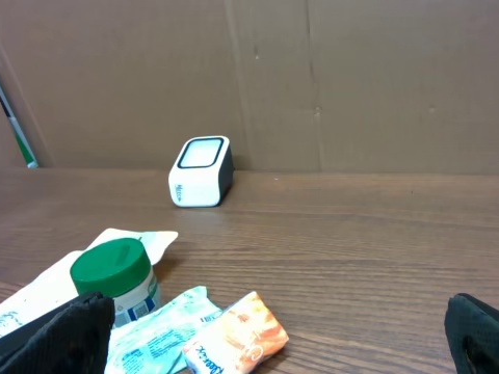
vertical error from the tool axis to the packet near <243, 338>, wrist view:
down 16 centimetres
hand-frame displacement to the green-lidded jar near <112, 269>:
left 16 centimetres / down 12 centimetres / forward 17 centimetres
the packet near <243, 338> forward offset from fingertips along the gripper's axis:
13 centimetres
